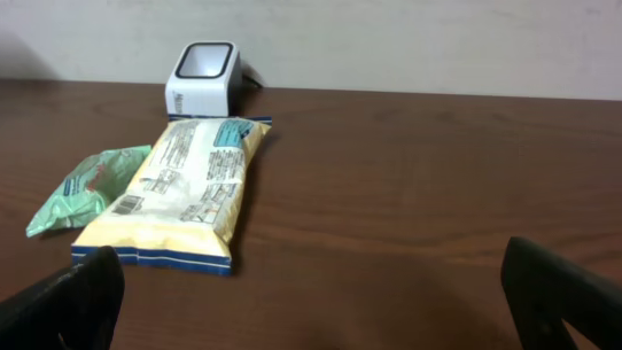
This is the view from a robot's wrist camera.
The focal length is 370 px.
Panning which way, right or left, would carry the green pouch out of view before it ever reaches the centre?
right
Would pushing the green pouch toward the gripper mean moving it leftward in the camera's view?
no
